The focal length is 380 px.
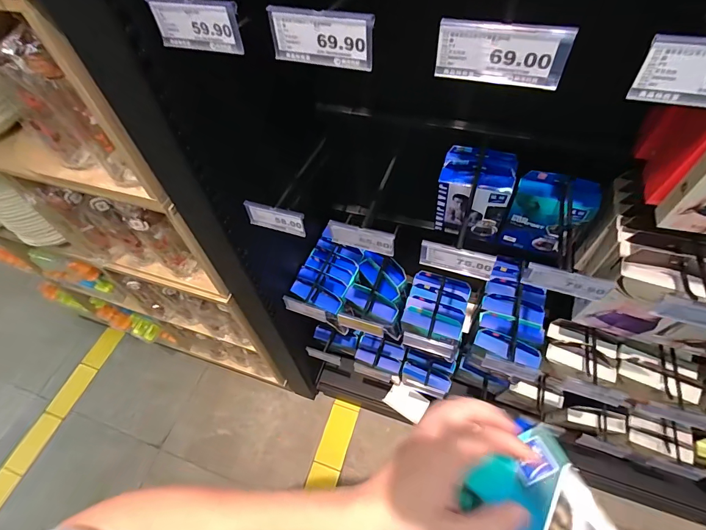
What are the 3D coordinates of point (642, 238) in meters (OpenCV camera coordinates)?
(0.419, -0.039, 0.561)

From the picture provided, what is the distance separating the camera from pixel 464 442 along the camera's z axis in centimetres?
30.1

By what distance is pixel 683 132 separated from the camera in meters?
0.459

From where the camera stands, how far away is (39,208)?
0.763 meters

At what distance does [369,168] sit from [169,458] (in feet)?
3.767

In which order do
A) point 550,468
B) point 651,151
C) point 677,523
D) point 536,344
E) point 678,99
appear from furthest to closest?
1. point 677,523
2. point 536,344
3. point 651,151
4. point 550,468
5. point 678,99

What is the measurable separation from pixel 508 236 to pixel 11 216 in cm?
105.6

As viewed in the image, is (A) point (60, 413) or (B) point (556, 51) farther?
(A) point (60, 413)

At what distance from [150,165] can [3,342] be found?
141.7cm

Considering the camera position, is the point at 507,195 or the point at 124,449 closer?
the point at 507,195

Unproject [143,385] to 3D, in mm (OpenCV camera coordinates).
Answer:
(-736, 422, 1350)

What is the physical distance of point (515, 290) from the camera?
85.5 cm

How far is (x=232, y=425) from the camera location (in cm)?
133.6

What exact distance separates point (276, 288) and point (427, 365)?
1.543ft

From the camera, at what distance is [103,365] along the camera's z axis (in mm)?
1399

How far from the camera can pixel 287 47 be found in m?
0.363

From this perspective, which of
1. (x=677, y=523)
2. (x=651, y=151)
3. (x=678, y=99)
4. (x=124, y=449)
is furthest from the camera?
(x=124, y=449)

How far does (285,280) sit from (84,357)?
1036 millimetres

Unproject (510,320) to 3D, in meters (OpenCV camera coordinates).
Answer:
(0.331, 0.116, 0.817)

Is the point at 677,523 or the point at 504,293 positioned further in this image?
the point at 677,523

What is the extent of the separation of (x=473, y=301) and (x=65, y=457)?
1.347 meters

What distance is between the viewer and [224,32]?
0.370 m

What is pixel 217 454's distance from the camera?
51.11 inches
